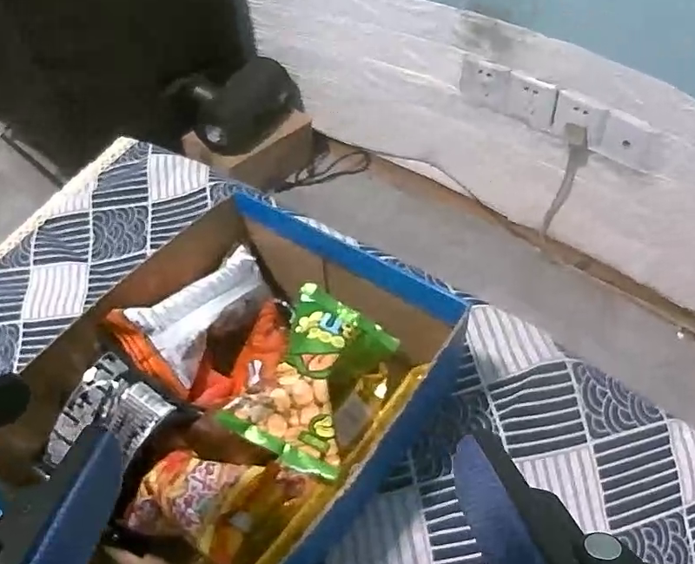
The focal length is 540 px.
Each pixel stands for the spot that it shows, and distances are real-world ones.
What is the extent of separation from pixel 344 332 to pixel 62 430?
0.20 metres

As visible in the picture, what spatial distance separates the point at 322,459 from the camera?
1.033 feet

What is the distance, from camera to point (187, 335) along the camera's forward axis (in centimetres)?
37.7

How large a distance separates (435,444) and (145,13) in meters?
0.90

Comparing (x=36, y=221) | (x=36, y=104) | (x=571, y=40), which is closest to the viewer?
(x=36, y=221)

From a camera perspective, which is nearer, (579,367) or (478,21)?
(579,367)

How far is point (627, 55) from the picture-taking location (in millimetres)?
650

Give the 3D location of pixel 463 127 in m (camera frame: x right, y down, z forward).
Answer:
(0.217, -0.284, 0.945)

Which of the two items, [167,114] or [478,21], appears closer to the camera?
[478,21]

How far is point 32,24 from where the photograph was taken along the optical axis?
708 millimetres

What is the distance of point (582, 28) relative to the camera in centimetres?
67.0

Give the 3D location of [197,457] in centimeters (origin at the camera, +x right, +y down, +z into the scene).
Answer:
(-9.0, 10.8, 30.7)

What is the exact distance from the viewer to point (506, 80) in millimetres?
819

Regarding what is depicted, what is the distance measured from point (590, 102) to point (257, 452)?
71.4cm

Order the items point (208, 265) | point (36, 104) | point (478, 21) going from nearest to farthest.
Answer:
1. point (208, 265)
2. point (478, 21)
3. point (36, 104)

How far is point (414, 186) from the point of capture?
3.657 feet

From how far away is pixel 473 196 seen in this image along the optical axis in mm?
1047

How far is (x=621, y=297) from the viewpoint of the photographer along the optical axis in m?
0.93

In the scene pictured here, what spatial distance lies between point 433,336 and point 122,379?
21.9cm

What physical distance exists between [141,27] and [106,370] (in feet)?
2.66

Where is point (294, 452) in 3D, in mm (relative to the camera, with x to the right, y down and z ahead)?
(-31, 103, 313)

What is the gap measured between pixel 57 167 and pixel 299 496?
115.9cm

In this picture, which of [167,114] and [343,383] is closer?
[343,383]
